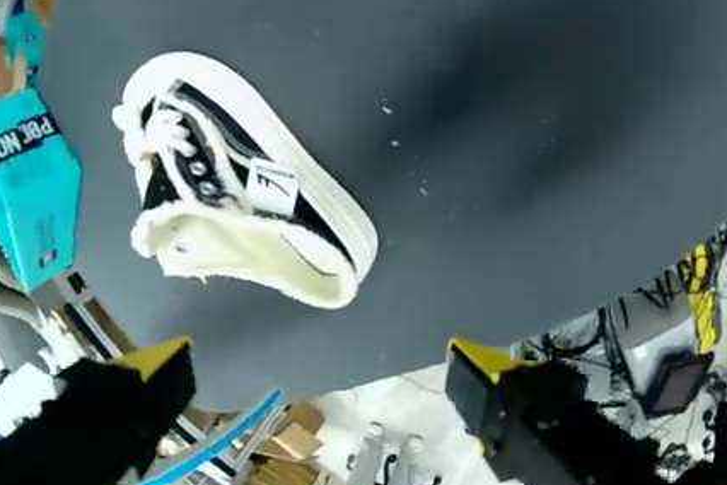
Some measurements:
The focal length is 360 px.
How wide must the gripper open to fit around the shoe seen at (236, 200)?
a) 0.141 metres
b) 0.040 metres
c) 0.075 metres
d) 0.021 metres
a) 0.141 metres
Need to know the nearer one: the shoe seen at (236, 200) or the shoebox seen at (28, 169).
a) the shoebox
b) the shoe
b) the shoe
